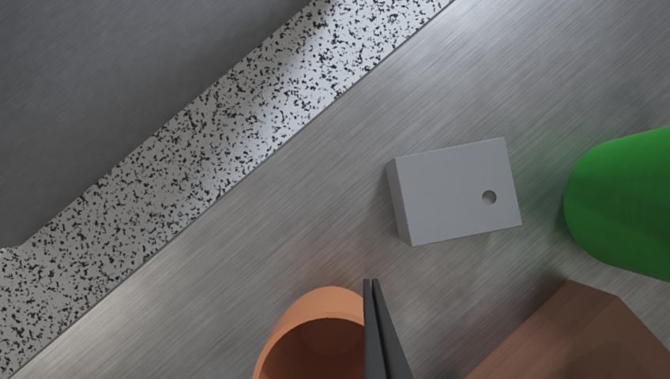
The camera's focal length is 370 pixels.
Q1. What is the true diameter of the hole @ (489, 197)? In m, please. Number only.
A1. 0.008

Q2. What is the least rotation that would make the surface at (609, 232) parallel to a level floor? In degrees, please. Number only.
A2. 88

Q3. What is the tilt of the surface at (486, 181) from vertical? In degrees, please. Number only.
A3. 90

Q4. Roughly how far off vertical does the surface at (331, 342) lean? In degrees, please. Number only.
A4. 90

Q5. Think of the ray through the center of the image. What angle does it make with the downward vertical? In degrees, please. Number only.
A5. 1

